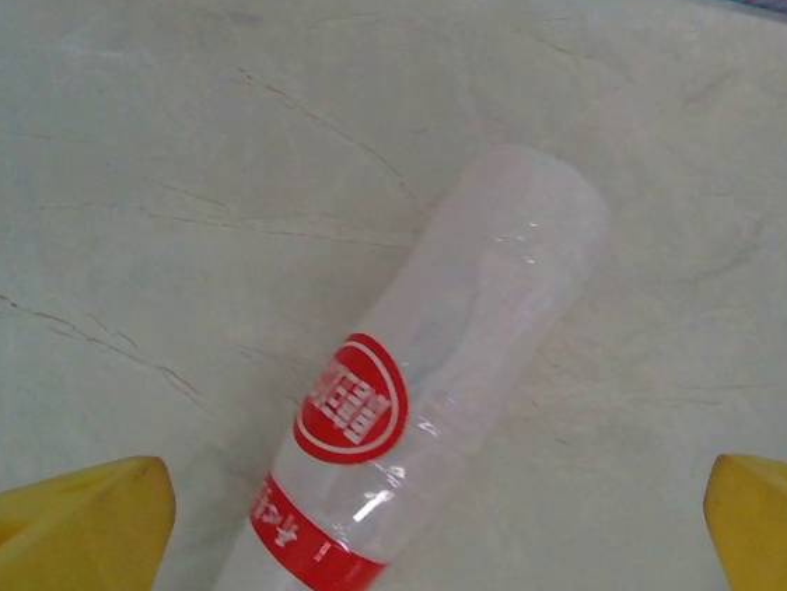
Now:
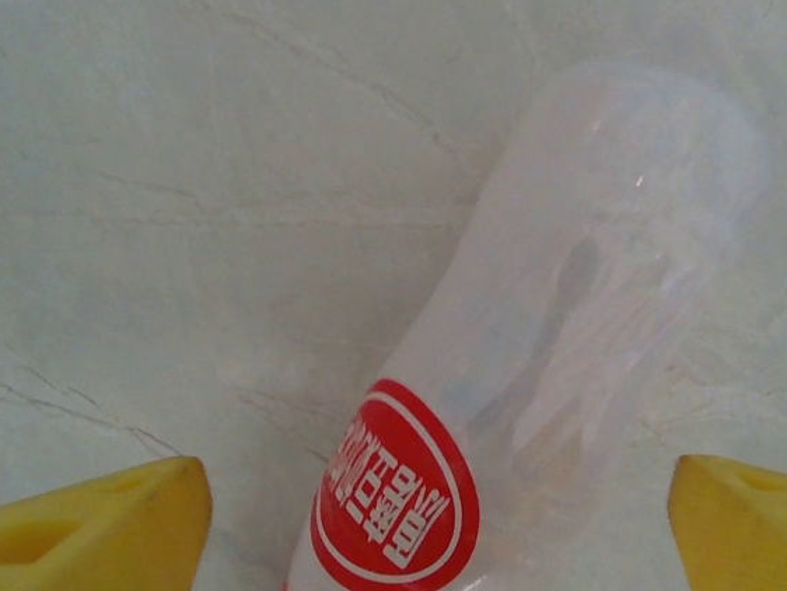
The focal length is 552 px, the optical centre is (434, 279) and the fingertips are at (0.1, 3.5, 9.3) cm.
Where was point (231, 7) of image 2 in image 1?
[267, 81]
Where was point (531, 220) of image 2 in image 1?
[459, 242]
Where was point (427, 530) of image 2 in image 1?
[375, 420]
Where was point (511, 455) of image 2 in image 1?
[432, 387]
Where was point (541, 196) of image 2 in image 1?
[467, 228]
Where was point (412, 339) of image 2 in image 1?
[374, 311]
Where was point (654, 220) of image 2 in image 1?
[537, 249]
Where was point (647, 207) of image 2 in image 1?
[533, 241]
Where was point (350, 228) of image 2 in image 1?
[335, 242]
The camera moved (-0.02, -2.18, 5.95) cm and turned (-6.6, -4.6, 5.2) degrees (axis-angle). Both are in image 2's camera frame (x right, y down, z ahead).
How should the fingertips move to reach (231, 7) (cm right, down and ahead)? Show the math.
Same point in image 1: (267, 81)
Lens distortion: small
With the camera's turn undone = (267, 81) rotated by (6.6, 4.6, -5.2) degrees = (287, 26)
Parallax in x = 287 − 231 = 56 px
Pixels from centre = 287 − 434 = -147 px
Depth = (focal length × move right − pixels from centre × move ahead) / parallax = (552 × (-0.02) − (-147) × 5.95) / 56 = (-11.04 − (-874.65)) / 56 = 863.61 / 56 = 15.4 cm
Right of the camera = (x − centre x) × depth / focal length = (231 − 434) × 15.4 / 552 = -5.7 cm
Down from the camera = (y − centre y) × depth / focal length = (7 − 279) × 15.4 / 552 = -7.6 cm
From the fingertips = (right, down, depth) − fingertips = (-5.7, -7.6, 15.4) − (0.1, 3.5, 9.3) = (-5.8, -11.1, 6.1) cm
Between the fingers? no
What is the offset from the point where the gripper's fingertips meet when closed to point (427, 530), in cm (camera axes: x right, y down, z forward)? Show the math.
Same point in image 1: (375, 420)
Lens distortion: small
With the camera's turn undone = (375, 420) rotated by (6.6, 4.6, -5.2) degrees = (430, 356)
Parallax in y = 356 − 530 = -174 px
Pixels from centre = 356 − 279 = 77 px
Depth = (focal length × move down − pixels from centre × move ahead) / parallax = (552 × (-2.18) − 77 × 5.95) / (-174) = (-1203.36 − 458.15) / (-174) = -1661.51 / (-174) = 9.5 cm
Right of the camera = (x − centre x) × depth / focal length = (427 − 434) × 9.5 / 552 = -0.1 cm
Down from the camera = (y − centre y) × depth / focal length = (530 − 279) × 9.5 / 552 = 4.3 cm
From the fingertips = (right, down, depth) − fingertips = (-0.1, 4.3, 9.5) − (0.1, 3.5, 9.3) = (-0.2, 0.8, 0.2) cm
Between the fingers? yes
